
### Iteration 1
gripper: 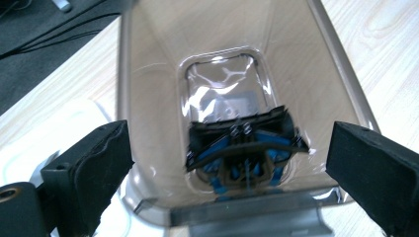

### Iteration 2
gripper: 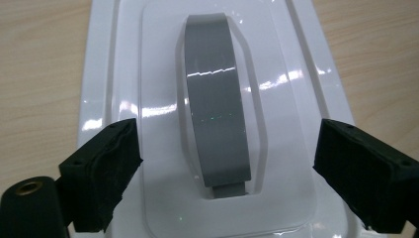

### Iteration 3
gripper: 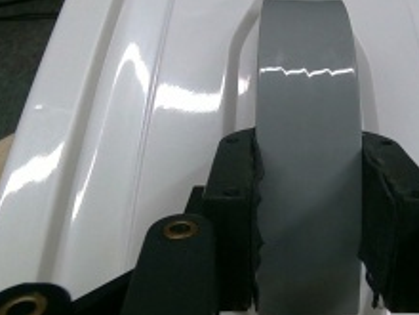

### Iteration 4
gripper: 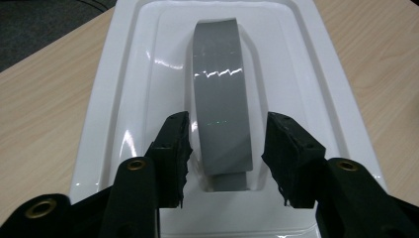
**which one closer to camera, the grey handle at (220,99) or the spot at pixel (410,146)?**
the grey handle at (220,99)

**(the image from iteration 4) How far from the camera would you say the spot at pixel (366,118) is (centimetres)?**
30.0 centimetres

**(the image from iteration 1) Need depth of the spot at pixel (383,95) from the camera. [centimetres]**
26.3 centimetres

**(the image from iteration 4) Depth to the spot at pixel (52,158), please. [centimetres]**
26.1 centimetres

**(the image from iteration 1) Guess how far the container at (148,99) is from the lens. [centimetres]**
30.6 centimetres

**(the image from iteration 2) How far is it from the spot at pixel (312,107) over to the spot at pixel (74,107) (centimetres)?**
15.8 centimetres

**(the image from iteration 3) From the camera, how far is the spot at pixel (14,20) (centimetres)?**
139.7 centimetres

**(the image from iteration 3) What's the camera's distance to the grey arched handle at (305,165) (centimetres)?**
9.7 centimetres

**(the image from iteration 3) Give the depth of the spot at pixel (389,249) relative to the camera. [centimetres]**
7.5 centimetres

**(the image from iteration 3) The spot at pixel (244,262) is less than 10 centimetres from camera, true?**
yep

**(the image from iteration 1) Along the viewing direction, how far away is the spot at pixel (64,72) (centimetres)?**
34.7 centimetres

